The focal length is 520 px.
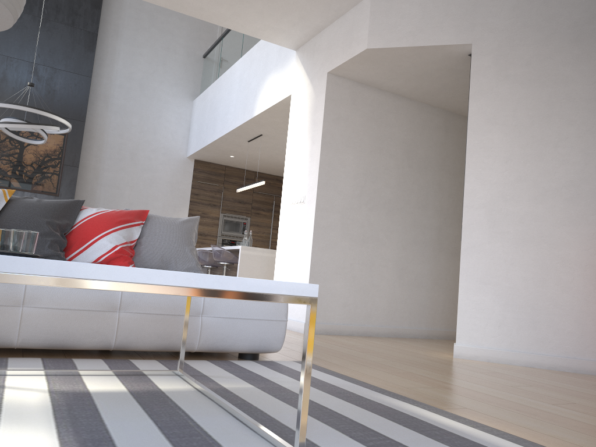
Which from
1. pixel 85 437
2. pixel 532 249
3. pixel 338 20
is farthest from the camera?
pixel 338 20

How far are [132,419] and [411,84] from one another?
440cm

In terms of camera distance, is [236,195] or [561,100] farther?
[236,195]

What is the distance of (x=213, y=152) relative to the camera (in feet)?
28.3

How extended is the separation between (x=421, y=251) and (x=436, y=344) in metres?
1.02

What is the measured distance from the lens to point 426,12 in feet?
14.2

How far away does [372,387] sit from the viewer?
7.57 feet

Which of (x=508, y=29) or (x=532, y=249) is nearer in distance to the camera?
(x=532, y=249)

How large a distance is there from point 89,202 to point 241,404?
7428mm

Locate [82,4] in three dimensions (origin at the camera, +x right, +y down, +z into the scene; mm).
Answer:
(-3433, -3498, 8239)

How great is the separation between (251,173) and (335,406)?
26.8ft

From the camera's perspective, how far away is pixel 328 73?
5.01 metres

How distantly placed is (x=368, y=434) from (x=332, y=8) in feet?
13.7

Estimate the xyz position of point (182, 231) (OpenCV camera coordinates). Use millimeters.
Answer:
(-759, 52, 3393)

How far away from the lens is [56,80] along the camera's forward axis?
315 inches

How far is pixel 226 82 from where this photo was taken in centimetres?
776

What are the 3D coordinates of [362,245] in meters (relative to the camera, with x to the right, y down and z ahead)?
(0.63, 0.21, 5.08)

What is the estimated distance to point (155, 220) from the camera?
132 inches

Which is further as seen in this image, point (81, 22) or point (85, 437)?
point (81, 22)

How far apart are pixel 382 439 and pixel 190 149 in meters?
8.07

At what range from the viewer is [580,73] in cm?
392

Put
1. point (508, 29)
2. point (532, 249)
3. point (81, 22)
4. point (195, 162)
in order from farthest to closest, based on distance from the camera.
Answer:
point (195, 162), point (81, 22), point (508, 29), point (532, 249)

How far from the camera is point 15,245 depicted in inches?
62.2
